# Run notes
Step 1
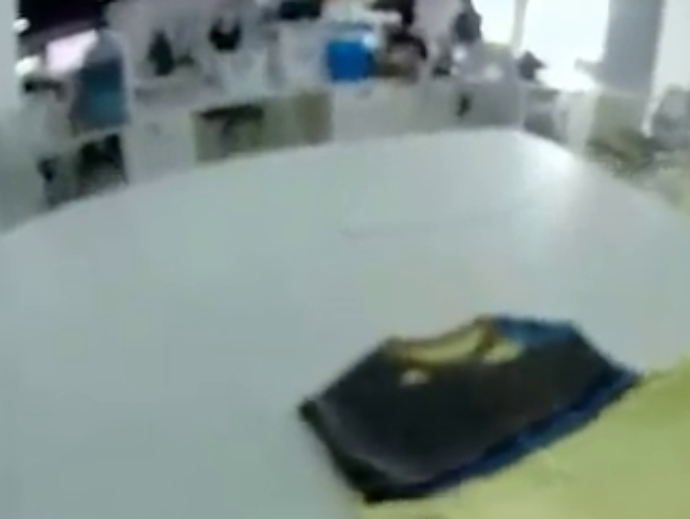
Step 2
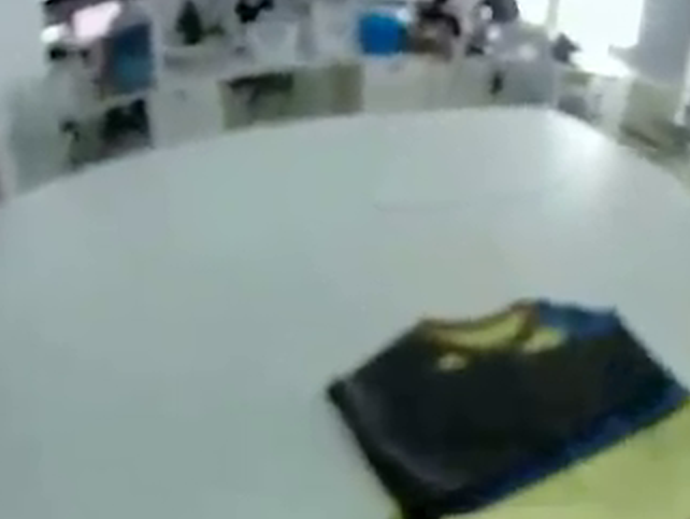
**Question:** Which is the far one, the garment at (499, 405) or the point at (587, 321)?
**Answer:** The point at (587, 321).

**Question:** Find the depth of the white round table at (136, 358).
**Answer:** About 47 cm.

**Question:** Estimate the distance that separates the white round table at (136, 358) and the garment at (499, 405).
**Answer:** About 39 cm.

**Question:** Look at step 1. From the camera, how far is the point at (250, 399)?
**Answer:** About 46 cm.

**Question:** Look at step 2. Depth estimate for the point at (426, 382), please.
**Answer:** About 40 cm.

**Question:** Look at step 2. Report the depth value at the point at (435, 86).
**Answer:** About 253 cm.

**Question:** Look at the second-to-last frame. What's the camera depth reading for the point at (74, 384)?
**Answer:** About 49 cm.

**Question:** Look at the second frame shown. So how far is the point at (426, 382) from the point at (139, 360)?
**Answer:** About 31 cm.

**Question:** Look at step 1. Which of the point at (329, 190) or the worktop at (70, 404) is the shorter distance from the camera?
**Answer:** The worktop at (70, 404).

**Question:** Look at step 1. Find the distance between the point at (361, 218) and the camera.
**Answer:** About 81 cm.

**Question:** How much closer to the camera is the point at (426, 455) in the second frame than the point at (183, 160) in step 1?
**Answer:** 209 cm.

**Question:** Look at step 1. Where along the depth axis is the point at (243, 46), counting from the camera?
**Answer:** About 544 cm.

